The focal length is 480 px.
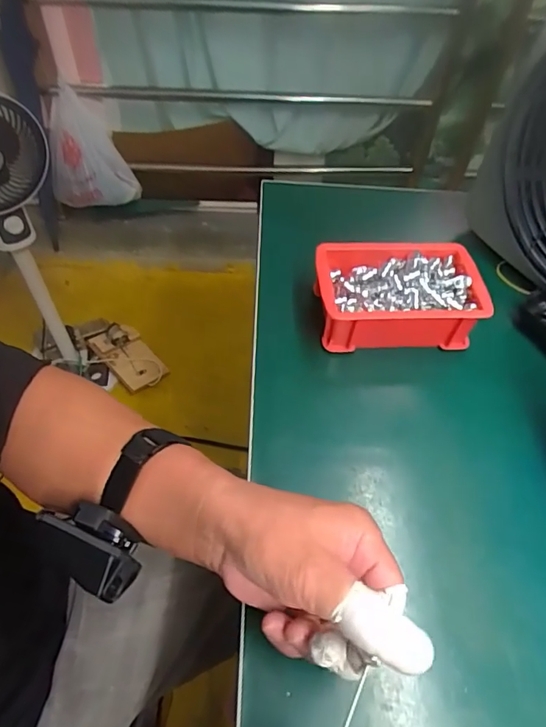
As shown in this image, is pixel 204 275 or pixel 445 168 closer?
pixel 445 168

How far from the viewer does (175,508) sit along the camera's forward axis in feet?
0.956

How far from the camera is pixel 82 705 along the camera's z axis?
421mm

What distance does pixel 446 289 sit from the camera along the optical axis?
458 mm

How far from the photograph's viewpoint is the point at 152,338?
168.3cm

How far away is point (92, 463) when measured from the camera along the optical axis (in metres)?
0.321

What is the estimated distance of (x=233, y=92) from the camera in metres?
1.369

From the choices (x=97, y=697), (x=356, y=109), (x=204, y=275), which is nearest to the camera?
(x=97, y=697)

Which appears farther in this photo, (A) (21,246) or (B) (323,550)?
(A) (21,246)

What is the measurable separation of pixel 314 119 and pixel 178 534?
4.480 ft

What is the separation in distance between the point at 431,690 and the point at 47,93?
1.566 metres

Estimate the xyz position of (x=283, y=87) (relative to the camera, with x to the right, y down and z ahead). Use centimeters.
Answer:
(2.7, -75.1, 131.4)

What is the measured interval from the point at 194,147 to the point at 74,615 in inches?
55.29

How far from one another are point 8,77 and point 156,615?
142.6 cm

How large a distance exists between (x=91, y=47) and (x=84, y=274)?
2.343ft

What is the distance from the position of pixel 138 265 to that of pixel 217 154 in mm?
481

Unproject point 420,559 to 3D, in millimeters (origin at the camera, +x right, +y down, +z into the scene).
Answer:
(110, 146, 359)

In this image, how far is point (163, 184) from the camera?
5.313 feet

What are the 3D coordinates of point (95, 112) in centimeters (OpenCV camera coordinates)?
(-53.3, -75.3, 144.8)

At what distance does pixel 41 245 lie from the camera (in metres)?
1.655

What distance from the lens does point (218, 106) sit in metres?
1.418

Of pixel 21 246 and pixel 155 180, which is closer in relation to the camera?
pixel 21 246

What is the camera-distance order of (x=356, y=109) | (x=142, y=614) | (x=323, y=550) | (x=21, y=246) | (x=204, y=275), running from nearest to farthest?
1. (x=323, y=550)
2. (x=142, y=614)
3. (x=21, y=246)
4. (x=356, y=109)
5. (x=204, y=275)
